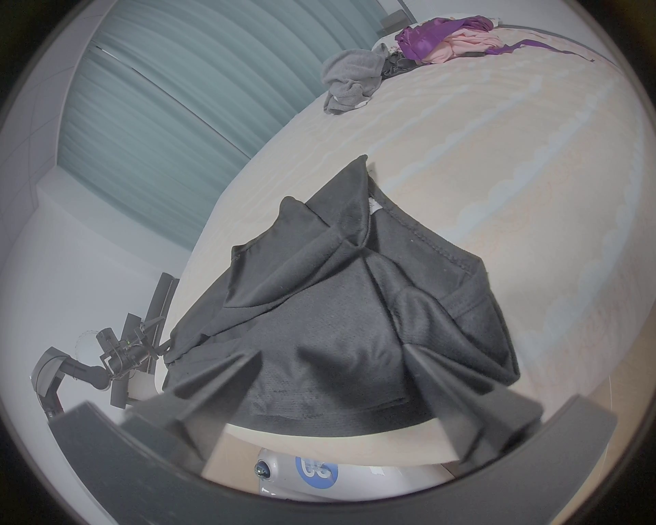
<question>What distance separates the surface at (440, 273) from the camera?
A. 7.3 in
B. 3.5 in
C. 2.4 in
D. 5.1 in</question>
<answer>B. 3.5 in</answer>
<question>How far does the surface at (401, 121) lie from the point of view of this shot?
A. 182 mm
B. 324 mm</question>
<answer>A. 182 mm</answer>
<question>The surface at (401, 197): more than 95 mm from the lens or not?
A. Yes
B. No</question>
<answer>A. Yes</answer>
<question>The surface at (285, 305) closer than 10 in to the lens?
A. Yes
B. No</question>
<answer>A. Yes</answer>
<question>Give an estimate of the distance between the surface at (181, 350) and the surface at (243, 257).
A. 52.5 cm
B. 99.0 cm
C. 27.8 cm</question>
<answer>C. 27.8 cm</answer>
